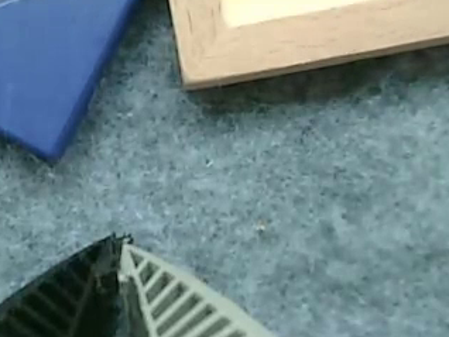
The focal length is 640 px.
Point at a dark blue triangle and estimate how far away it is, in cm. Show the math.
Location: (17, 64)
Endpoints: (6, 1), (60, 154)
Size in the image = √((60 − 6)² + (154 − 1)²) = 162 px
Physical size ≈ 3.3 cm
Depth = focal length × physical size / size in the image = 640 × 3.3 / 162 = 13.0 cm
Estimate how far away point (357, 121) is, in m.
0.13
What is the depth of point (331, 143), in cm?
13.1
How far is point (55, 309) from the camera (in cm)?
10.7
